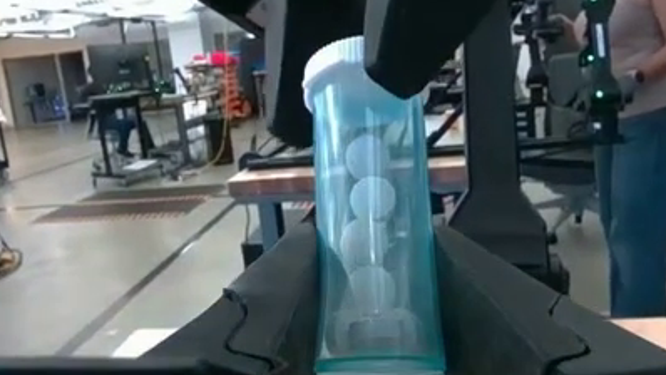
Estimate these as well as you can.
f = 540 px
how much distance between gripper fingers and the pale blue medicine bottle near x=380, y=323 approx. 0.9 in
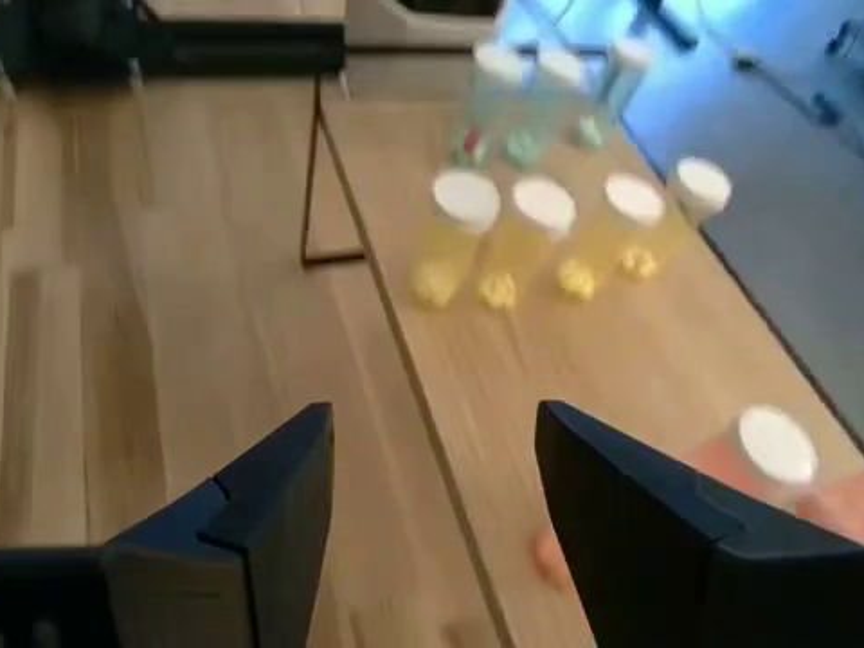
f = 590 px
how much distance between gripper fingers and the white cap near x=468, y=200 approx. 5.3 in
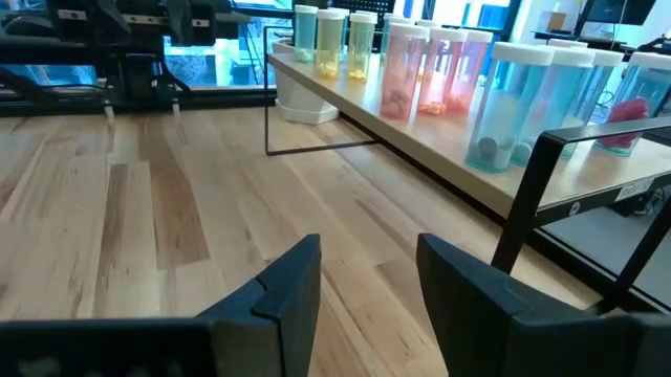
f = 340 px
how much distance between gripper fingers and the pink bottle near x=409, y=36 approx. 6.3 in
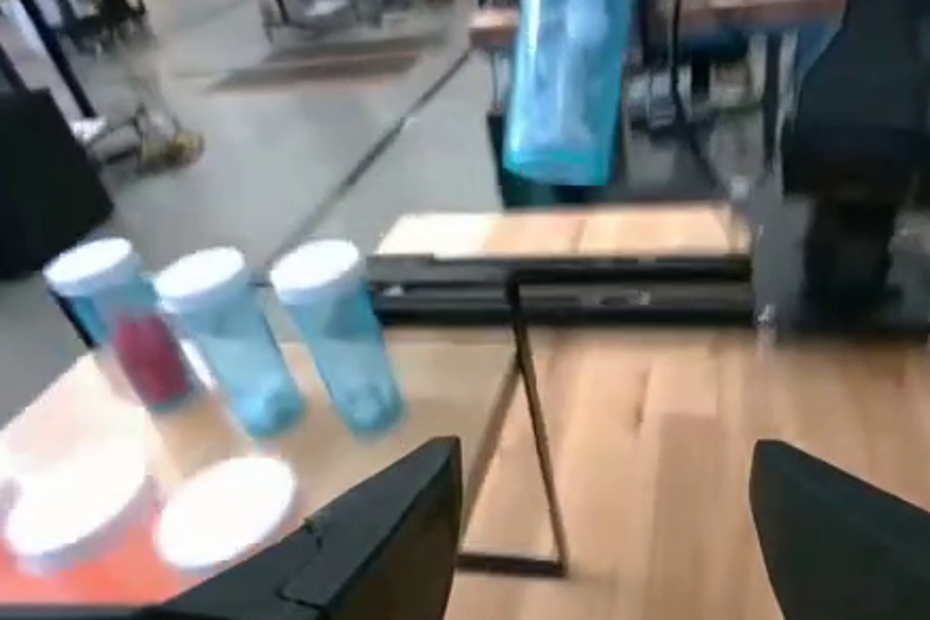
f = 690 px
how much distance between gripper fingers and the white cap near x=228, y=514 approx. 3.0 in
